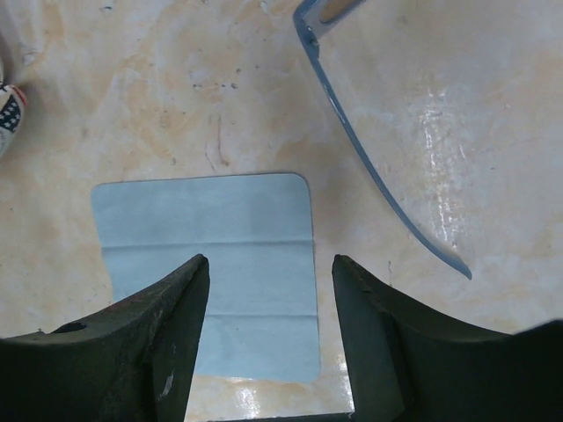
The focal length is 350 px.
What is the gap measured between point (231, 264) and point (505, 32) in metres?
0.18

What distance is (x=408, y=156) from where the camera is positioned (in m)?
0.17

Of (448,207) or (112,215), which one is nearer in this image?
(448,207)

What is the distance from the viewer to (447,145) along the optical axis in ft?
0.55

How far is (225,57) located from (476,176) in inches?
5.48

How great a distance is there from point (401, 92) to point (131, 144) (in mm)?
149

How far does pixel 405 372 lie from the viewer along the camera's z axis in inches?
2.71

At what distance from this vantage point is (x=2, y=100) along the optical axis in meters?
0.17

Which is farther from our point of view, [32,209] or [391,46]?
[32,209]

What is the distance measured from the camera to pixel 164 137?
0.19 metres

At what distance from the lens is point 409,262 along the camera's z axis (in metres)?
0.19

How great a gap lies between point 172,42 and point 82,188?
105 millimetres

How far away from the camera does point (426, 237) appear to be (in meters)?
0.18

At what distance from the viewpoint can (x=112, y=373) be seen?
0.06 meters

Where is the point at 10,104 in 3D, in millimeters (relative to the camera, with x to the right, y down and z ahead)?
(-136, -55, 172)

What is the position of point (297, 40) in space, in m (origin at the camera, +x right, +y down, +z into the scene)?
(0.008, -0.084, 0.166)
